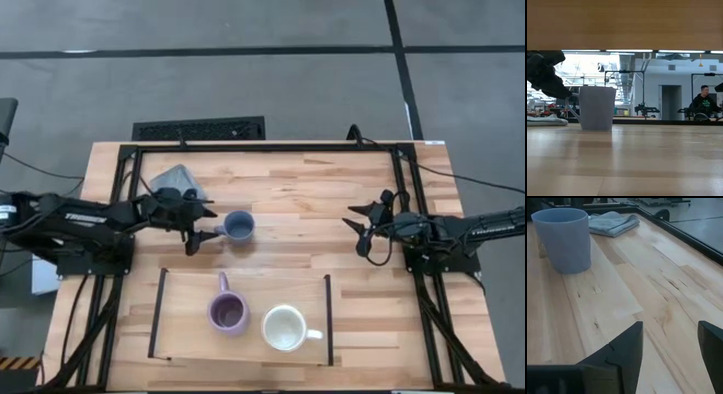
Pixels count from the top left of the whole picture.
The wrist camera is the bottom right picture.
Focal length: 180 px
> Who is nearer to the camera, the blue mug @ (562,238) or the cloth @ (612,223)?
blue mug
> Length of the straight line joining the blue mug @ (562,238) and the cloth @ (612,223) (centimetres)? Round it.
28
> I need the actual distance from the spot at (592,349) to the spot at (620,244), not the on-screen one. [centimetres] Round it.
31
